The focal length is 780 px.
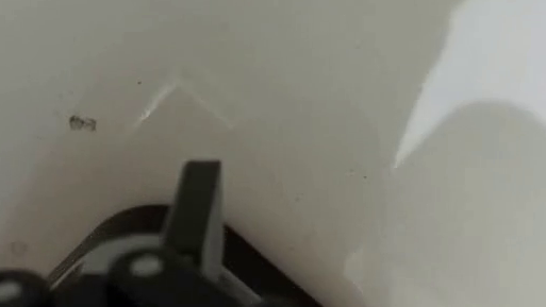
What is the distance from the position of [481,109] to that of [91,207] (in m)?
0.225

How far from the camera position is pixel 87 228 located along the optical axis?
0.460m

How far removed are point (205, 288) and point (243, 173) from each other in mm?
317

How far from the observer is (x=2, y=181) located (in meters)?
0.454

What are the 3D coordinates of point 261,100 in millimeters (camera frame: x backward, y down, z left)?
(-407, -28, 6)

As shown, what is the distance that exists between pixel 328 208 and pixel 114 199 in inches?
4.81

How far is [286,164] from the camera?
1.382ft

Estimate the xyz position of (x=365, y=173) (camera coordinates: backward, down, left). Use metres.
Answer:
(-0.417, 0.011, -0.049)

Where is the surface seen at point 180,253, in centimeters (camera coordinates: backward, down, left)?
(-12.6, 1.6, 1.5)

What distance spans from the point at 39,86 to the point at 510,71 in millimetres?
246

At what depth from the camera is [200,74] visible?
40.5cm

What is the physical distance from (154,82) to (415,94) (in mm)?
136

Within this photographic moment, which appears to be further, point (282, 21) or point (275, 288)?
point (275, 288)

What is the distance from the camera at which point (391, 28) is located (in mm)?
379

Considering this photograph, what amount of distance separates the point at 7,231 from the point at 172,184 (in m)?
0.110

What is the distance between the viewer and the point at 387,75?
0.390m

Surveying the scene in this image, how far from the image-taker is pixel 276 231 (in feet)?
1.449

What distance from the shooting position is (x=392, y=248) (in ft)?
1.427

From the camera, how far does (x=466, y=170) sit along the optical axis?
0.407 metres

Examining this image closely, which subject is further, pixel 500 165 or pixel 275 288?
pixel 275 288

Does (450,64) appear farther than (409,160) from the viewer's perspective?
No
